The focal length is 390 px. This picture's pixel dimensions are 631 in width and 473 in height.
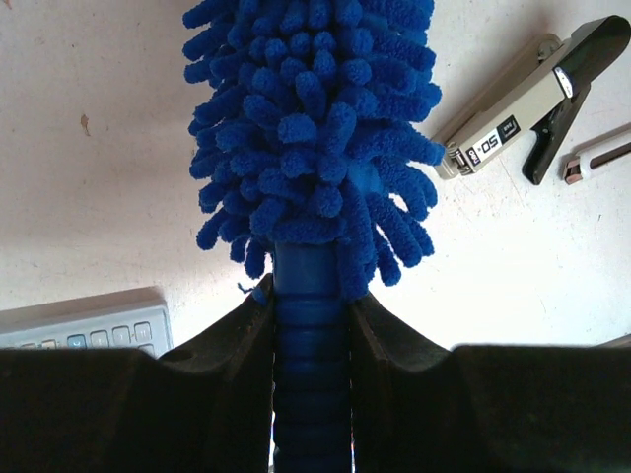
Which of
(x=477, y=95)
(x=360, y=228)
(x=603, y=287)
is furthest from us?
(x=603, y=287)

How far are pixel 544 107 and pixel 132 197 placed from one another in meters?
0.269

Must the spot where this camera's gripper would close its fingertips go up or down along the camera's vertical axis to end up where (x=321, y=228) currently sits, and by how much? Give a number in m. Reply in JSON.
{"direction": "up", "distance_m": 0.020}

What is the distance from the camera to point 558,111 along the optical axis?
297 millimetres

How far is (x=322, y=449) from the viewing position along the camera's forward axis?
4.33 inches

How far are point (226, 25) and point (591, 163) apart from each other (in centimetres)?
34.1

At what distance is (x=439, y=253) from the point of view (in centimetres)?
29.8

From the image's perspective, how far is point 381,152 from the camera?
4.47 inches

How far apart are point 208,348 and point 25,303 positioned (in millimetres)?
180

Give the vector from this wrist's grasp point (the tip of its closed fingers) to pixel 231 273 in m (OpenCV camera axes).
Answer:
(-0.051, 0.005, 0.091)

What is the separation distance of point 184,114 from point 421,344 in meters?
0.191

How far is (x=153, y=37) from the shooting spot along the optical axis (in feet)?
0.683

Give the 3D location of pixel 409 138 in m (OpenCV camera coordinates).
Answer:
(0.028, -0.029, 0.115)

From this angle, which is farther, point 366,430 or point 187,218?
point 187,218

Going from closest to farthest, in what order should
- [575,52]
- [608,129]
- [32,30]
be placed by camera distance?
[32,30] → [575,52] → [608,129]

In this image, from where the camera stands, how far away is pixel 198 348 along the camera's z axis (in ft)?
0.261

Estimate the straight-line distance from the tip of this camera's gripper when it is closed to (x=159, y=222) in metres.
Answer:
0.117

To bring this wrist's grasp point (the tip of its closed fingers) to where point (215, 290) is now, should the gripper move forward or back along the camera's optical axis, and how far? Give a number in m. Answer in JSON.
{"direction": "forward", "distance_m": 0.089}

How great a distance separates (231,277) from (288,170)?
149mm

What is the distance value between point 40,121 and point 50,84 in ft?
0.064

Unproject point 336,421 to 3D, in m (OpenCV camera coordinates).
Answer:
(0.006, 0.054, 0.112)

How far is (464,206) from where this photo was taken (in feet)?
0.990

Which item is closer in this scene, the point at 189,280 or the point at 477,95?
the point at 189,280

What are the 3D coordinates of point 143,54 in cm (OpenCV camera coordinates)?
(-9.3, -9.8, 20.8)

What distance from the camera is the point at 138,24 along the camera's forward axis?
0.672 ft

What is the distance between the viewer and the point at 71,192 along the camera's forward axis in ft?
0.668

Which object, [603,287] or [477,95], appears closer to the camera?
[477,95]
